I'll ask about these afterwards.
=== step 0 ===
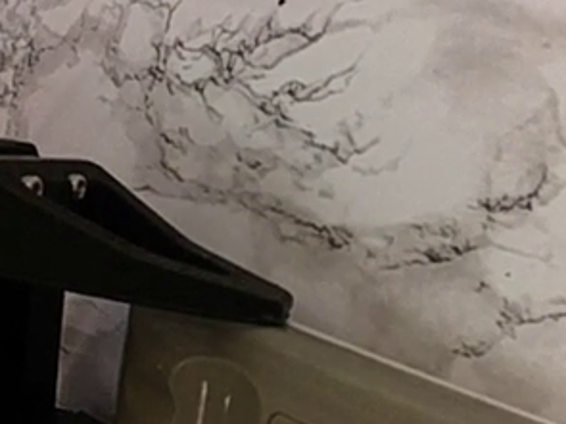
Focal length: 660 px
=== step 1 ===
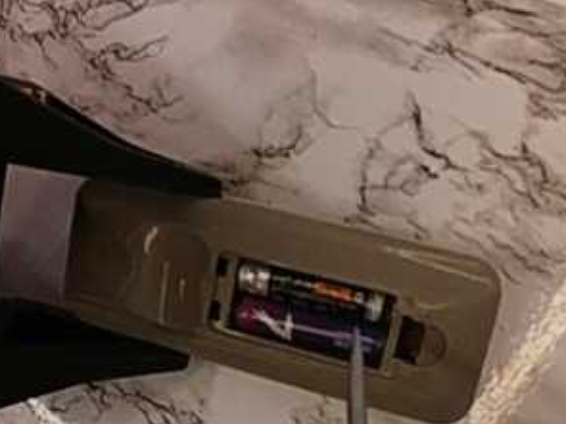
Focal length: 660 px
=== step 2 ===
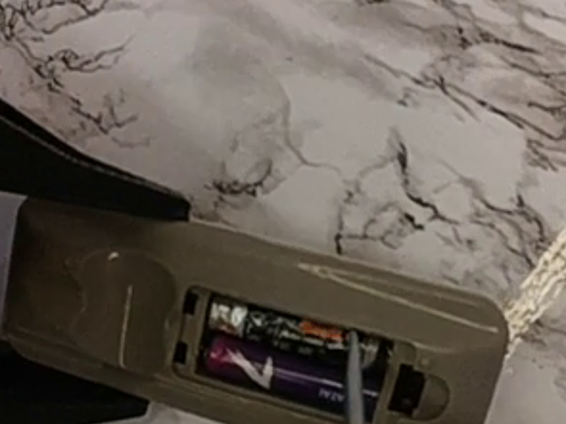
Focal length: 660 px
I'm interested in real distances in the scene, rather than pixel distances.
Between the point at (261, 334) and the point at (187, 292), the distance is 2.1 cm.
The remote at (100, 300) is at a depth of 15.9 cm.
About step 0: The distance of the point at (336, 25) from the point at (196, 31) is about 7.2 cm.
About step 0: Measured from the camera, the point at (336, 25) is 22.0 cm away.
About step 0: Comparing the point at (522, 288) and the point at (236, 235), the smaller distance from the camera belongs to the point at (522, 288).
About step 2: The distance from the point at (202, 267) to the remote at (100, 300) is 2.8 cm.
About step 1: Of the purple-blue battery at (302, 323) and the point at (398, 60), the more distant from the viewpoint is the point at (398, 60).
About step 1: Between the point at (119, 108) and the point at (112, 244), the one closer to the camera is the point at (112, 244).
